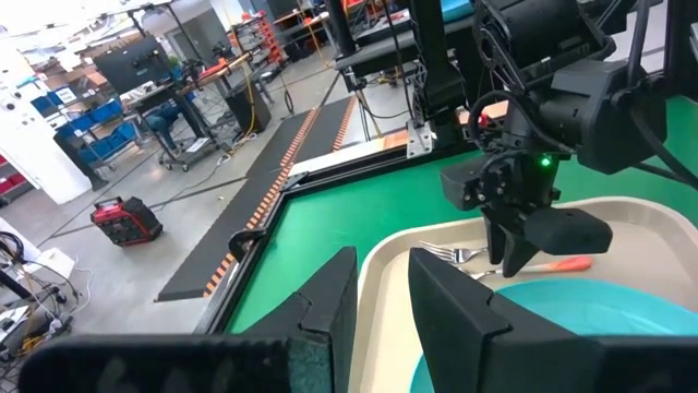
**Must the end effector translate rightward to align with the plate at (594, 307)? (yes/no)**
yes

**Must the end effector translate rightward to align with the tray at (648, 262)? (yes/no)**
yes

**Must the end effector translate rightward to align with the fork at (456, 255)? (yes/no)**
yes

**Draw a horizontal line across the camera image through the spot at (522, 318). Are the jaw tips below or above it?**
The jaw tips appear above the spot at (522, 318) in the camera image.

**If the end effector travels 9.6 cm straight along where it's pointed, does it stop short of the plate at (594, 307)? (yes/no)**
yes

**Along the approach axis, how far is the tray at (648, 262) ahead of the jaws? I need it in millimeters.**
About 247 mm, forward only.

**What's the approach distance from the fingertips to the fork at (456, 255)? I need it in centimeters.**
The fork at (456, 255): 35.1 cm.

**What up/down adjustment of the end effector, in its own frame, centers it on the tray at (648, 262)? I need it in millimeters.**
It's 142 mm down.

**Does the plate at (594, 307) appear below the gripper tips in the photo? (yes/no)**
Yes.

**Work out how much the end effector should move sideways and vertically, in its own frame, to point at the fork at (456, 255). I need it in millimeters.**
It's 137 mm right and 191 mm down.

